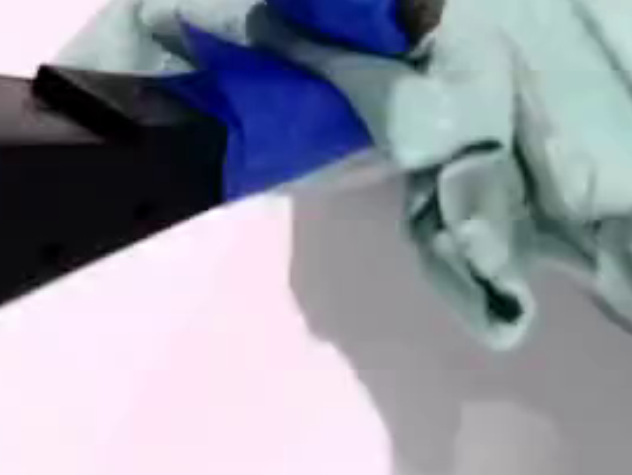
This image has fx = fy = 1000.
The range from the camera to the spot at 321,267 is 0.216 meters.
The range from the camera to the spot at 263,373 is 0.217 meters.
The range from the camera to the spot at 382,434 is 0.192 meters.
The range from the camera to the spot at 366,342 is 0.202 meters.
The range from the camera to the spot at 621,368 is 0.164 meters.
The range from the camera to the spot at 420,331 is 0.194 meters.
